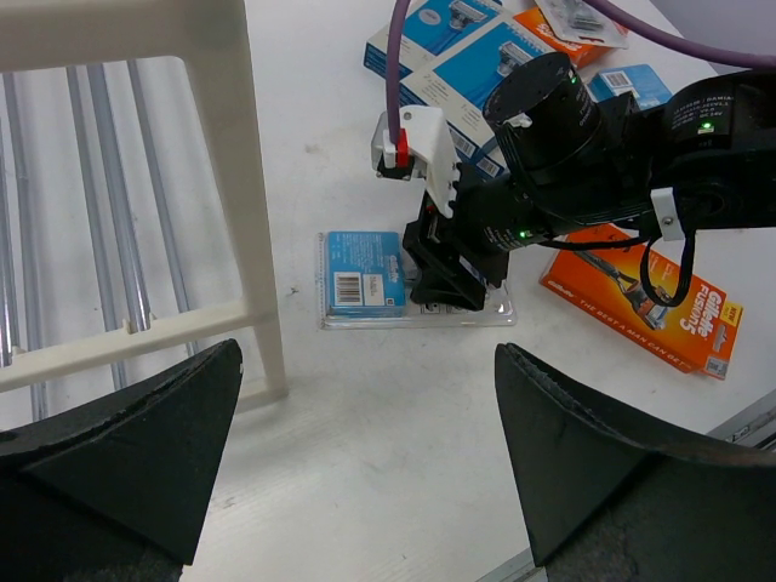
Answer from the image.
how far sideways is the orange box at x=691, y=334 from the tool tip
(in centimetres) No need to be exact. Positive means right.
31
